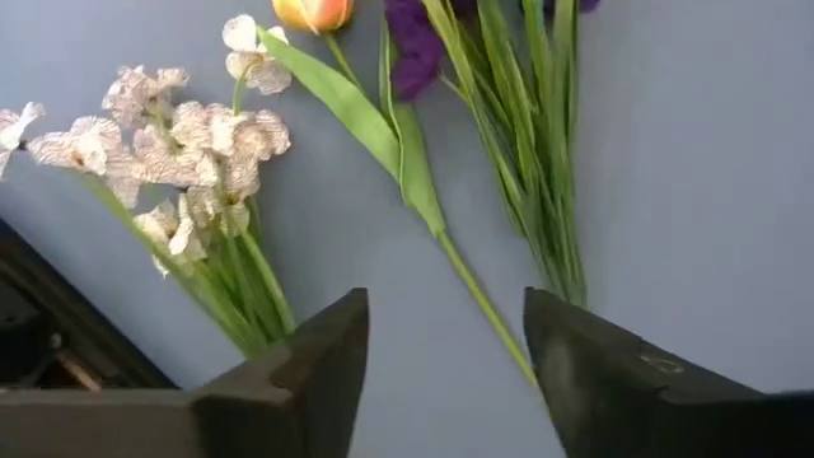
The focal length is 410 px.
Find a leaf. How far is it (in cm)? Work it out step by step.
Pixel: (321, 78)
Edges: (326, 104), (348, 82)
Apparent size = √((348 − 326)² + (104 − 82)²) = 31 px
True size ≈ 1.4 cm
Distance = focal length × true size / apparent size = 410 × 1.4 / 31 = 18.5 cm
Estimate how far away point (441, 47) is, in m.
0.186
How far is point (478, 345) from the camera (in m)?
0.220
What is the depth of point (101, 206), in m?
0.239
